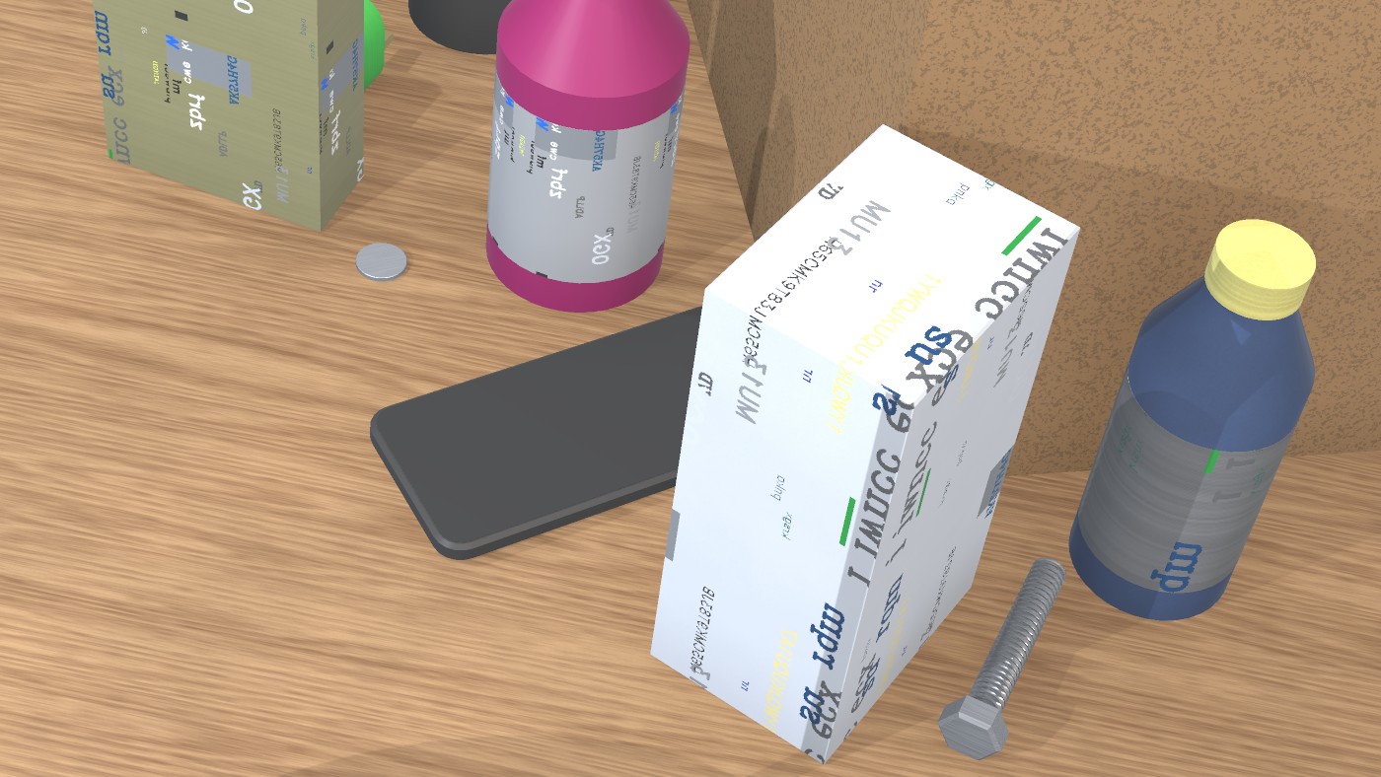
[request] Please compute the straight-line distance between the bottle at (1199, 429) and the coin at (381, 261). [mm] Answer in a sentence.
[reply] As the crow flies, the bottle at (1199, 429) to the coin at (381, 261) is 308 millimetres.
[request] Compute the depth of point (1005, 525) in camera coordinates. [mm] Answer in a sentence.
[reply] Looking through the camera, point (1005, 525) is about 803 millimetres away.
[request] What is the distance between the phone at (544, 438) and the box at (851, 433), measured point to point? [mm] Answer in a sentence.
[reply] The real-world distance between the phone at (544, 438) and the box at (851, 433) is approximately 193 millimetres.
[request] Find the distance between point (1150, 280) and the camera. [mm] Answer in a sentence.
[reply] Point (1150, 280) has a depth from the camera of 757 millimetres.
